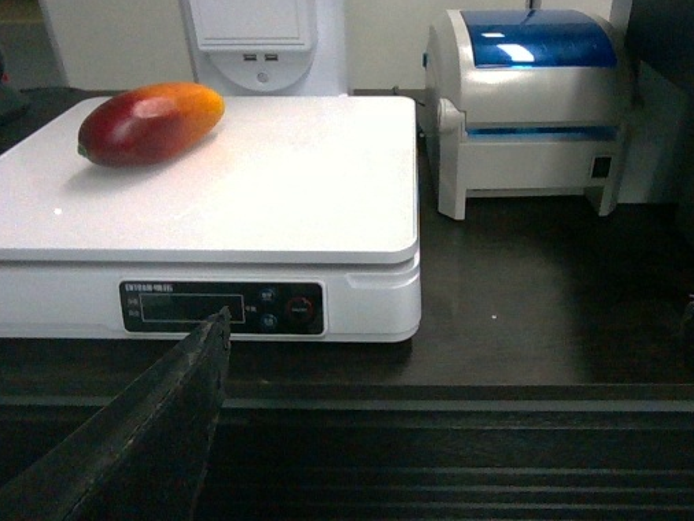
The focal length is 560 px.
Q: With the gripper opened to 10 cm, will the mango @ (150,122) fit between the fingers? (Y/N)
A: Y
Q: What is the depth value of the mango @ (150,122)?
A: 16.3 in
